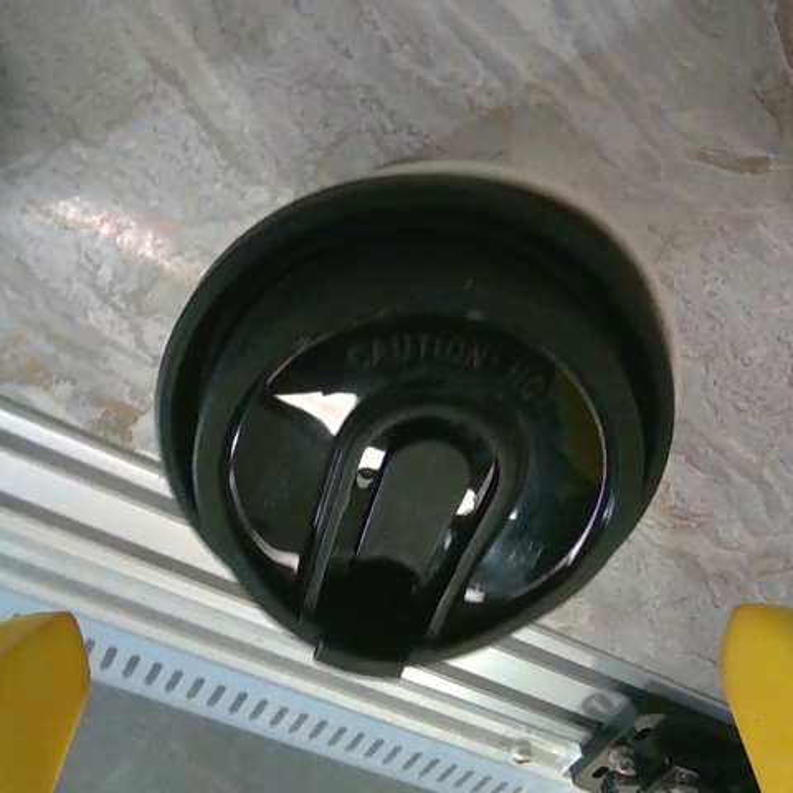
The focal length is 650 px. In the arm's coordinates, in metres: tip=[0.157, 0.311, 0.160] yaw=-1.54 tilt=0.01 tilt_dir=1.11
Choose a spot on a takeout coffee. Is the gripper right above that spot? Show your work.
Takeout coffee: pixel (413, 415)
Where the gripper would land: (405, 526)
Error right in the picture ≈ 0.002 m
Error up in the picture ≈ 0.023 m
Picture right, in the arm's axes = (cos(yaw), sin(yaw)) = (cos(-1.54), sin(-1.54)) = (0.031, -1.000)
Picture up, in the arm's axes = (-sin(yaw), cos(yaw)) = (1.000, 0.031)
Move = error right * picture right + error up * picture up = 0.002 * (0.031, -1.000) + 0.023 * (1.000, 0.031) = (0.023, -0.001) m
Target = tip + move = (0.157, 0.311) + (0.023, -0.001) = (0.180, 0.310) m
Distance to move = sqrt(0.023^2 + (-0.001)^2) = 0.023 m
Lined up (within 0.02 m)? 0.023 >= 0.02, so no
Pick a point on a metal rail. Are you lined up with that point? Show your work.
Metal rail: pixel (199, 595)
Where the gripper would land: (405, 526)
Error right in the picture ≈ -0.094 m
Error up in the picture ≈ -0.127 m
Picture right, in the arm's axes = (cos(yaw), sin(yaw)) = (cos(-1.54), sin(-1.54)) = (0.031, -1.000)
Picture up, in the arm's axes = (-sin(yaw), cos(yaw)) = (1.000, 0.031)
Move = error right * picture right + error up * picture up = -0.094 * (0.031, -1.000) + (-0.127) * (1.000, 0.031) = (-0.130, 0.090) m
Target = tip + move = (0.157, 0.311) + (-0.130, 0.090) = (0.027, 0.401) m
Distance to move = sqrt((-0.130)^2 + 0.090^2) = 0.158 m
Lined up (within 0.02 m)? 0.158 >= 0.02, so no
